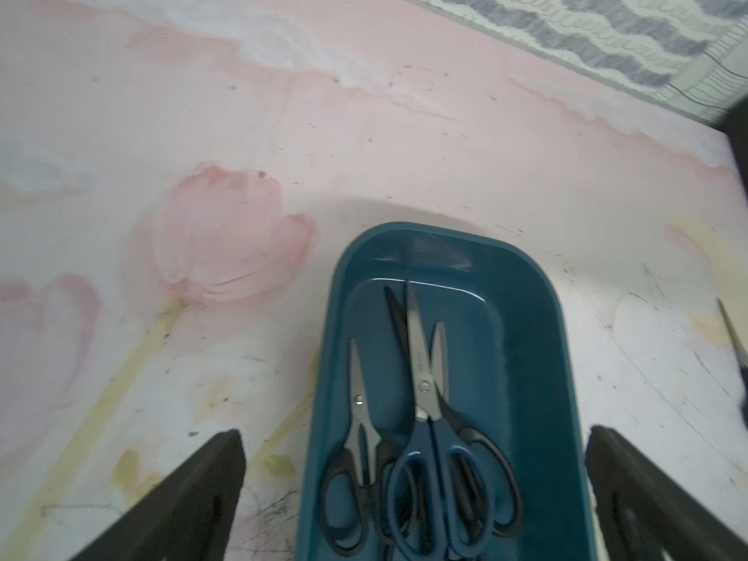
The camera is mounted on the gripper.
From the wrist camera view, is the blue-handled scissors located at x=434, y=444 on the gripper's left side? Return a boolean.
False

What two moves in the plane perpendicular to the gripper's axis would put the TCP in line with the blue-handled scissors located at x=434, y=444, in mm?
It's 12 mm to the right and 132 mm down.

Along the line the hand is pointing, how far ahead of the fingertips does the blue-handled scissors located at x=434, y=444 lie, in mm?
The blue-handled scissors located at x=434, y=444 is 98 mm ahead.

